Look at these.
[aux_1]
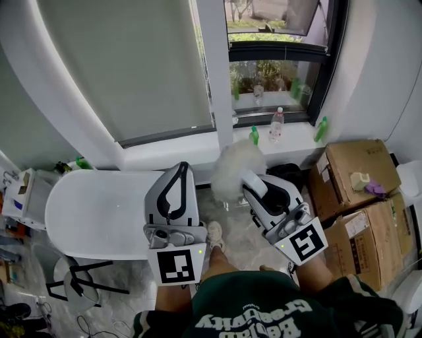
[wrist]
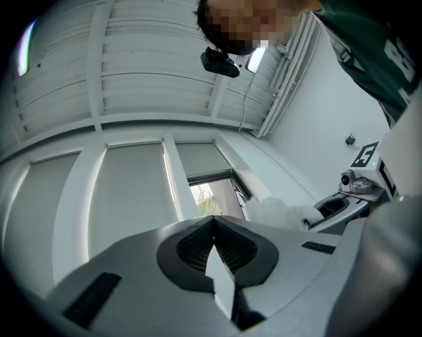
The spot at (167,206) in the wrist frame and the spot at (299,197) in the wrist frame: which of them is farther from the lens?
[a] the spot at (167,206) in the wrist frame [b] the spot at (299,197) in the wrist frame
b
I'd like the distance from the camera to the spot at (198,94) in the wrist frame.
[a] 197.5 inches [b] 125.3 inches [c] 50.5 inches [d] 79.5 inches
c
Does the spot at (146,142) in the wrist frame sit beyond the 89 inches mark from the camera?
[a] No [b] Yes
a
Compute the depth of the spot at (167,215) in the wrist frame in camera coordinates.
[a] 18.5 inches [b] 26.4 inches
b
